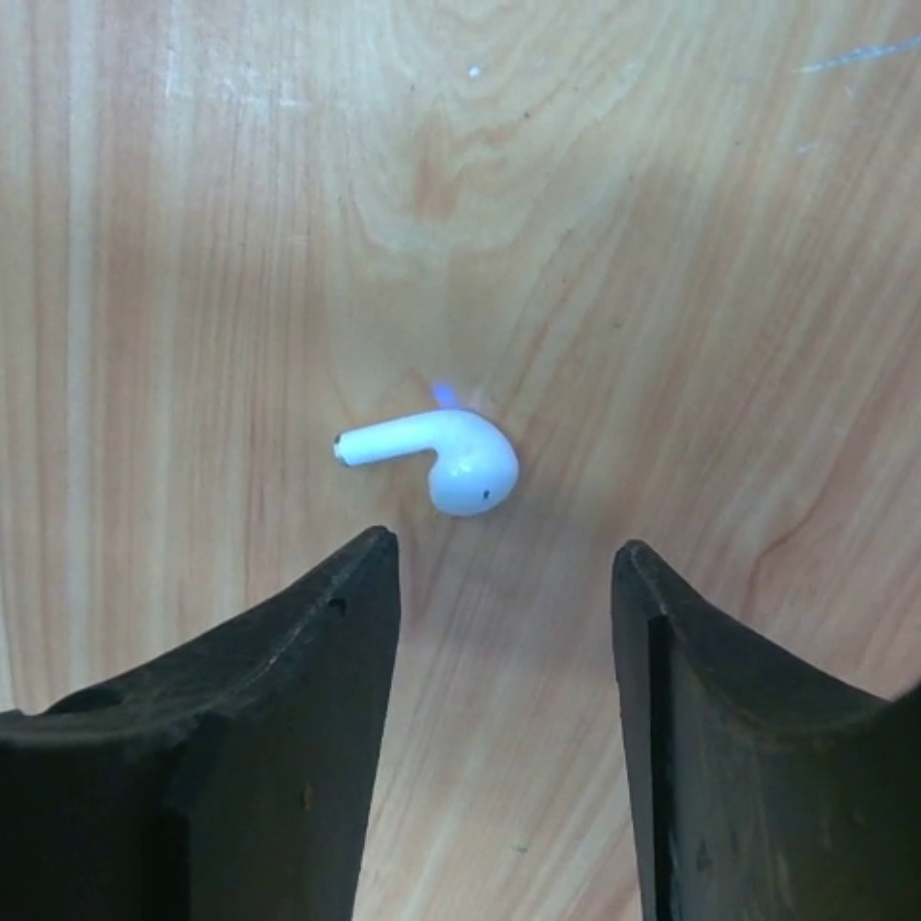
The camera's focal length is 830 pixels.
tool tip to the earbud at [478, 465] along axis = 0.4in
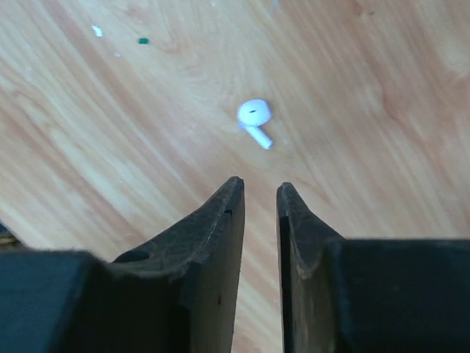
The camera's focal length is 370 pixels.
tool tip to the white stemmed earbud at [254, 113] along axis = 2.8in
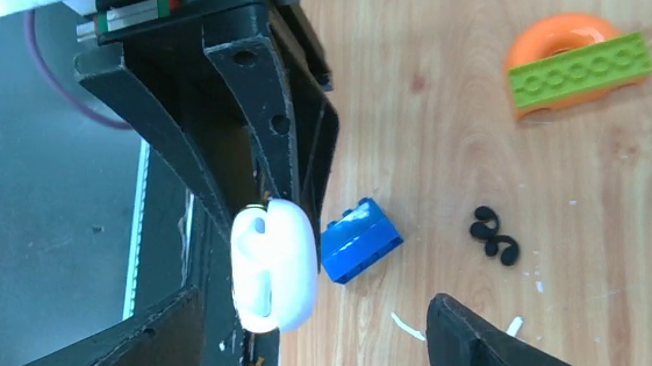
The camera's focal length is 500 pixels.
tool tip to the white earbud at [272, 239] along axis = 1.7in
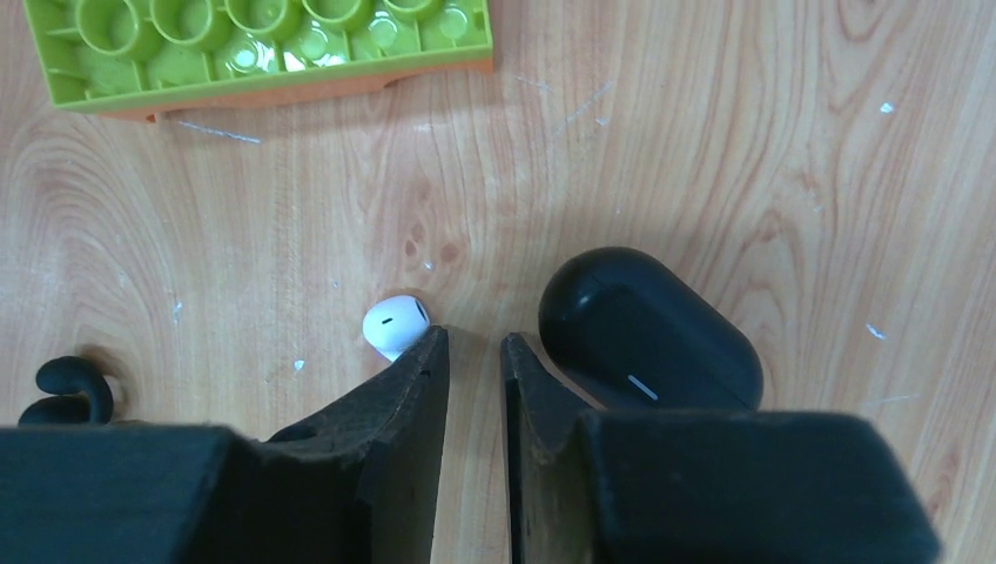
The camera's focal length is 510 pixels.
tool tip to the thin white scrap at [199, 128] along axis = 1.6in
